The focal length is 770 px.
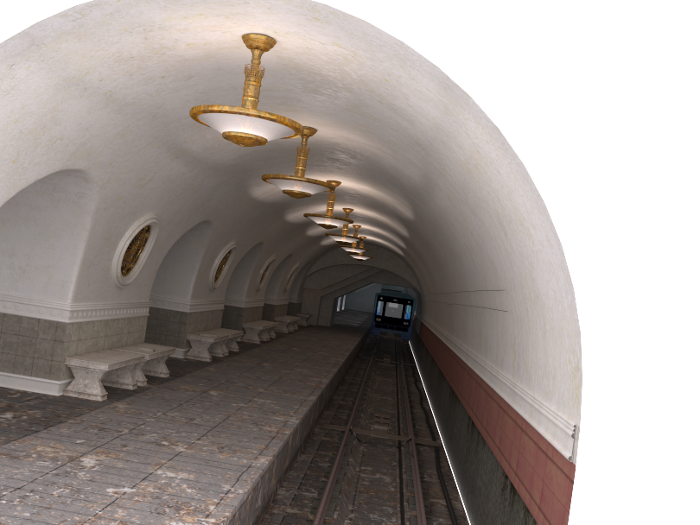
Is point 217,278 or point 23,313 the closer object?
point 23,313

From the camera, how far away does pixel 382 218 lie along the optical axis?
20184 mm

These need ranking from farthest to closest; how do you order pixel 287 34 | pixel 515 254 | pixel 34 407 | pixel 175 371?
pixel 175 371, pixel 34 407, pixel 515 254, pixel 287 34

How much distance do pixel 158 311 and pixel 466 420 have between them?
6.94 meters

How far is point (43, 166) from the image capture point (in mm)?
7788

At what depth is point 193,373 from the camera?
13897 mm

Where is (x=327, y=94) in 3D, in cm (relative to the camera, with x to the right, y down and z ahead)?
(-25, -181, 828)

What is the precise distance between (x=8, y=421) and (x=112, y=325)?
3.62 metres

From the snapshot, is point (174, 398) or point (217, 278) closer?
point (174, 398)

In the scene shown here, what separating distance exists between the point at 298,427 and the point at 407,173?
3.89 metres

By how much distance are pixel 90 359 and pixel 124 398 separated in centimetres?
74

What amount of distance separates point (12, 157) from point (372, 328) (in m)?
33.8

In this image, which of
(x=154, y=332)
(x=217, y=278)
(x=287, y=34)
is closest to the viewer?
(x=287, y=34)

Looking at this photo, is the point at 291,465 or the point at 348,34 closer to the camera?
the point at 348,34

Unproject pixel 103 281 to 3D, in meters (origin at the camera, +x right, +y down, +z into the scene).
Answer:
(-3.57, 0.27, 10.95)

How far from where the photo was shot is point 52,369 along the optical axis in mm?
9954

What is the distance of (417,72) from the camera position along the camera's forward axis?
5940 mm

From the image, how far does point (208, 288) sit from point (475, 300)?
7573mm

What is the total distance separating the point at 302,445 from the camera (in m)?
13.5

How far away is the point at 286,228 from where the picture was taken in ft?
70.0

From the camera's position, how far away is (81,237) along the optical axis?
9846 mm

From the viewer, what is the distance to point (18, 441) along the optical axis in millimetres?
7350

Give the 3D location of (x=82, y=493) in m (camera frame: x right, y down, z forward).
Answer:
(-2.16, 1.87, 6.07)
